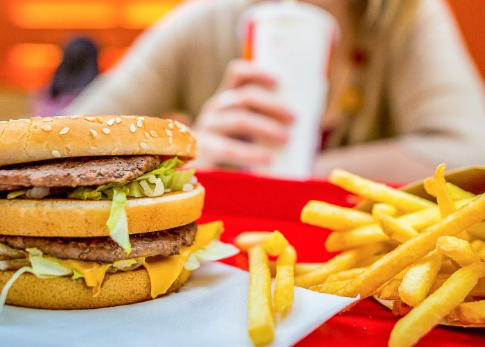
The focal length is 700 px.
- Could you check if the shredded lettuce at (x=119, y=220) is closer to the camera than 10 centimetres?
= No
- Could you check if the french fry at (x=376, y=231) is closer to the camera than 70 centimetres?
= Yes
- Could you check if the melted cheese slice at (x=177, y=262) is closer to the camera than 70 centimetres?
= Yes
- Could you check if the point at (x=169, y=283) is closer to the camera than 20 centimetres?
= No
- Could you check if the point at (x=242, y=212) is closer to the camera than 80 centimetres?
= Yes
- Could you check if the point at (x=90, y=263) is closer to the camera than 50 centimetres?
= Yes
